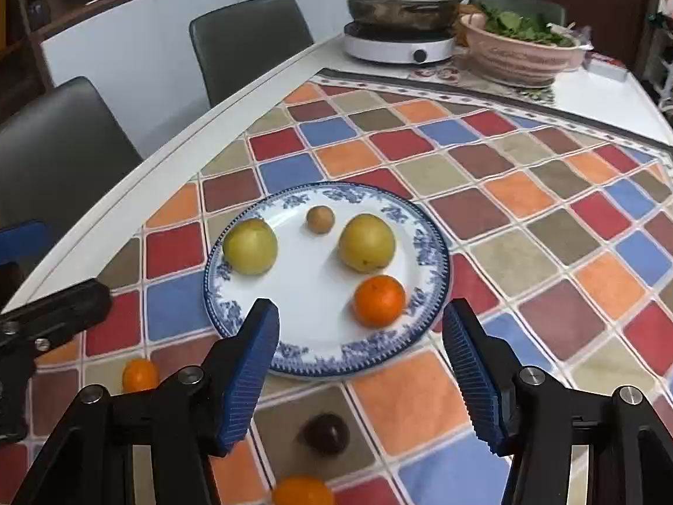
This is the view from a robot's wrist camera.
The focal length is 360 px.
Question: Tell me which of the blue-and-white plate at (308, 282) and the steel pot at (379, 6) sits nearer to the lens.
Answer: the blue-and-white plate

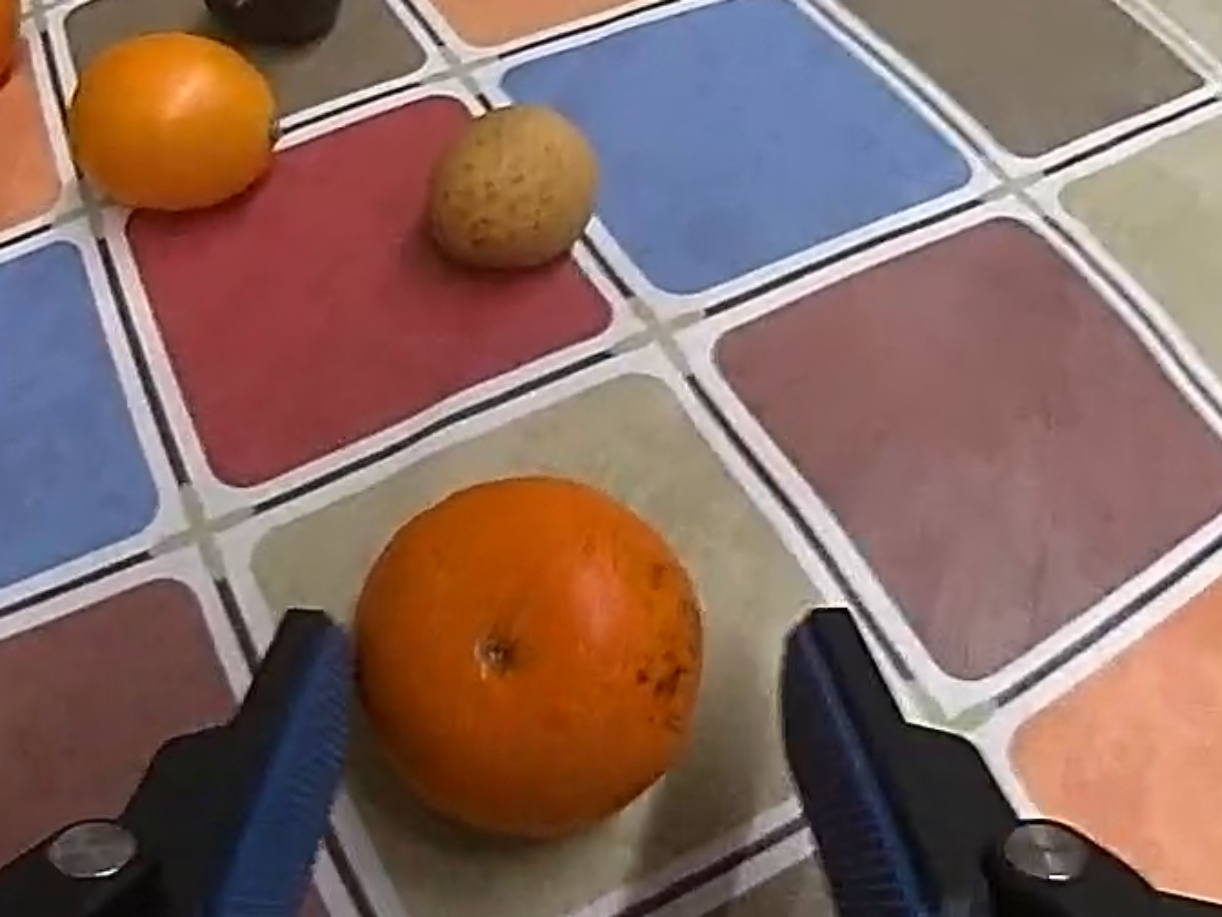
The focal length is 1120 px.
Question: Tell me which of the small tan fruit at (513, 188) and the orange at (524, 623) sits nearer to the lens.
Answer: the orange

